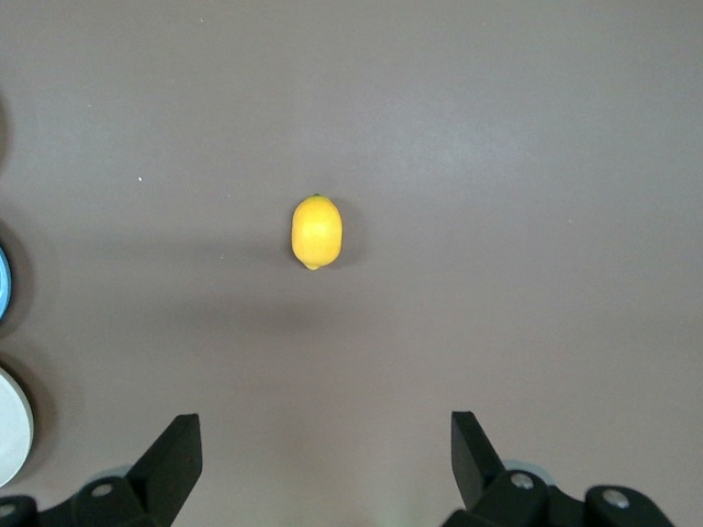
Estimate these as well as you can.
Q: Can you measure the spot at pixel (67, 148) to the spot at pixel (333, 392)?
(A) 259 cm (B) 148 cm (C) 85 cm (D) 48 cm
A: (D)
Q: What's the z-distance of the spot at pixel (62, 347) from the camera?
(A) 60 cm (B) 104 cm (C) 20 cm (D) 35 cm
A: (A)
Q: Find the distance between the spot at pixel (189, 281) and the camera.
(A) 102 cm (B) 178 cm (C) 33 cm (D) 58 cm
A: (D)
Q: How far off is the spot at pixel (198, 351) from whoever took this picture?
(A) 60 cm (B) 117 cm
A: (A)
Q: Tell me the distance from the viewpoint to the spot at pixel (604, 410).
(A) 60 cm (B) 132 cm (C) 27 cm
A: (A)
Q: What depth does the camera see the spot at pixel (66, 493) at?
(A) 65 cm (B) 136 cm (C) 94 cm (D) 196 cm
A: (A)
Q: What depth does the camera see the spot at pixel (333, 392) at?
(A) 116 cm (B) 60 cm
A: (B)
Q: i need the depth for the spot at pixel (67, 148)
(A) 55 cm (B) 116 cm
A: (A)
